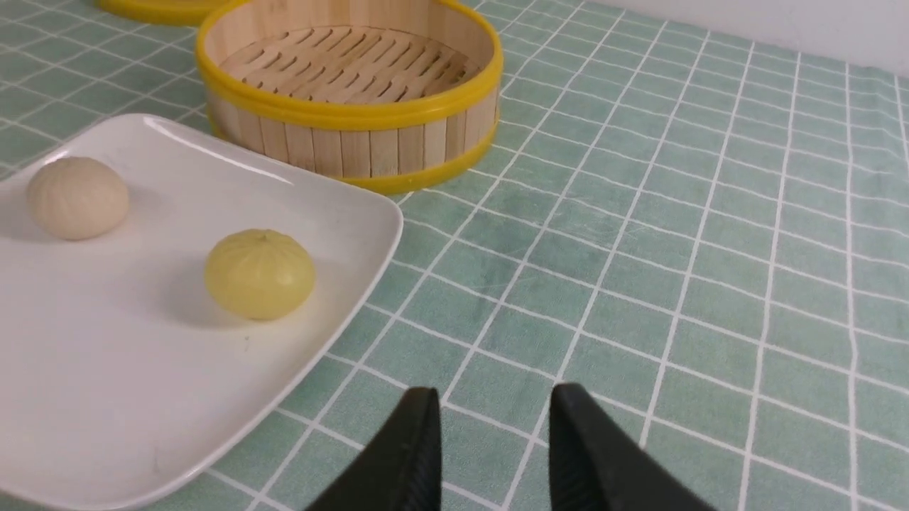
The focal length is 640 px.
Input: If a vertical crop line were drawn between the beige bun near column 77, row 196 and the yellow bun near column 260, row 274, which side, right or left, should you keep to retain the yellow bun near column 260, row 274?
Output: right
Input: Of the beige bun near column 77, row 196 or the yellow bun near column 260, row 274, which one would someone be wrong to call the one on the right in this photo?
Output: the beige bun
